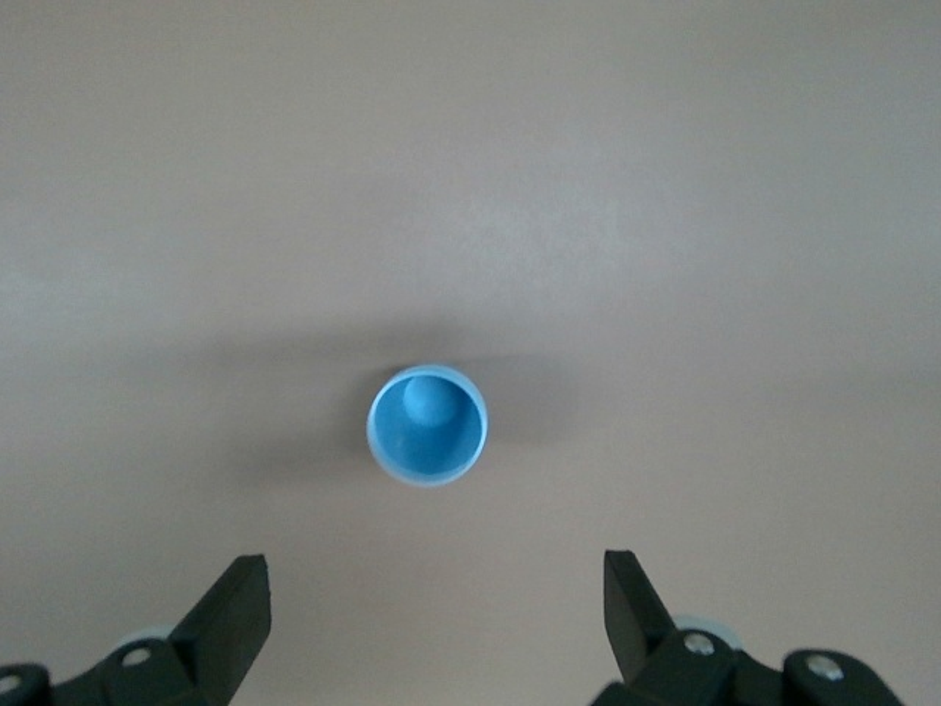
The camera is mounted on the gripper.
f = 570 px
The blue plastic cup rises 9 centimeters from the tabletop.
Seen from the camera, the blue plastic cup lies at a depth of 47 centimeters.
